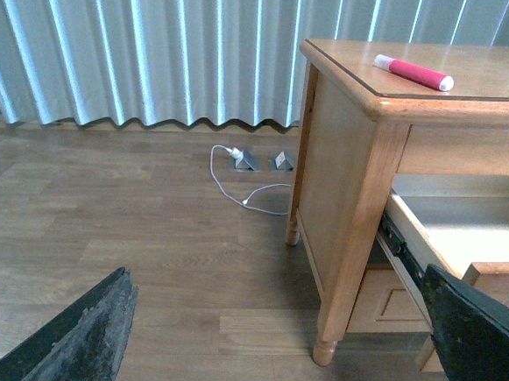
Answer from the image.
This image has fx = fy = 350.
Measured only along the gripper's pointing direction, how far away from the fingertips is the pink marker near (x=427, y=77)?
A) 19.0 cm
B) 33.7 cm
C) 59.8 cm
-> B
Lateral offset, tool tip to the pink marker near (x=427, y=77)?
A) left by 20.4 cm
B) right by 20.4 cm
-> B
